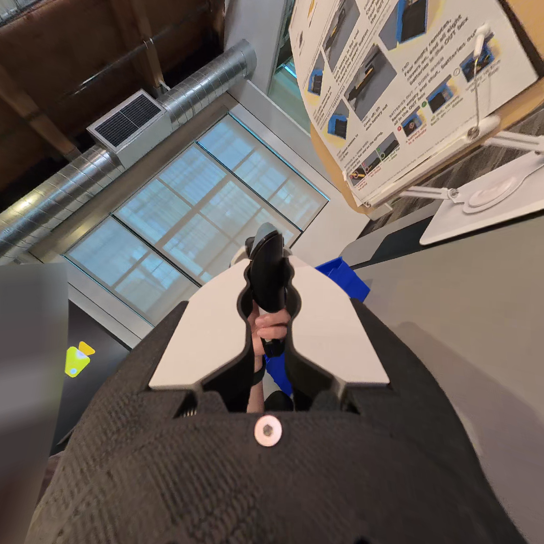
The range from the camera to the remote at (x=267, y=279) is 12 centimetres.
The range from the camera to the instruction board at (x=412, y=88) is 30 centimetres.
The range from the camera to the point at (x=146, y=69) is 247 centimetres.
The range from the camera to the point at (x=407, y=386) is 6 centimetres.
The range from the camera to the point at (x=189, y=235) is 307 centimetres.
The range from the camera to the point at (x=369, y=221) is 370 centimetres.
